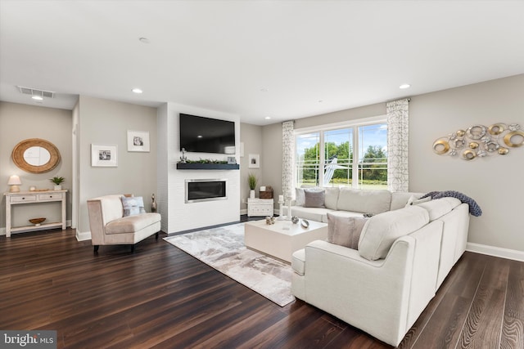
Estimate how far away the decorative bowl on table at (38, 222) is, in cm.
496.9
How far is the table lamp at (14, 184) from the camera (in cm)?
475.0
